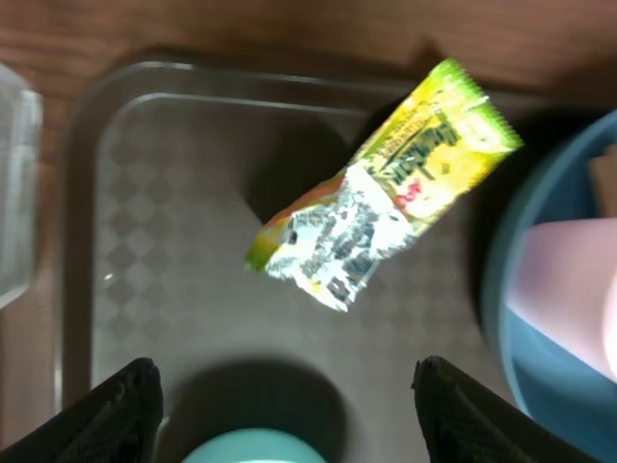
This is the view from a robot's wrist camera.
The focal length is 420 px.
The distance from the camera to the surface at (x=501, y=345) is 7.9in.
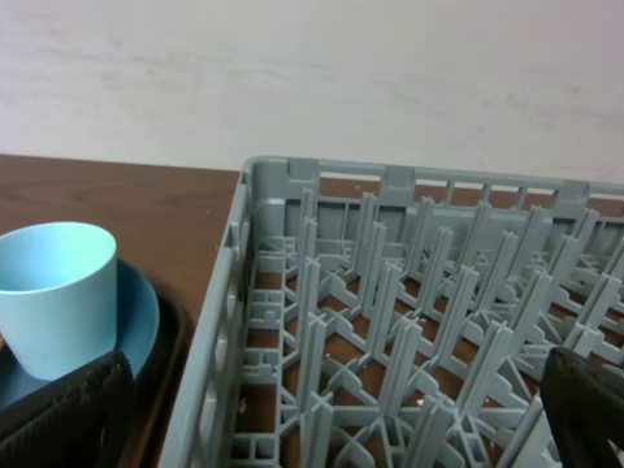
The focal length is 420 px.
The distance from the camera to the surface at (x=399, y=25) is 20.6in.
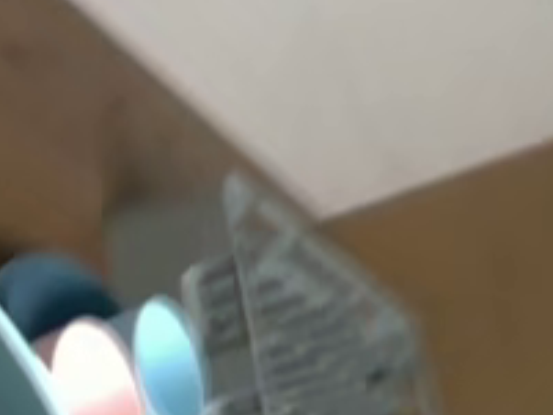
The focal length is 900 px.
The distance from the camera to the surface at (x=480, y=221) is 46.6in.
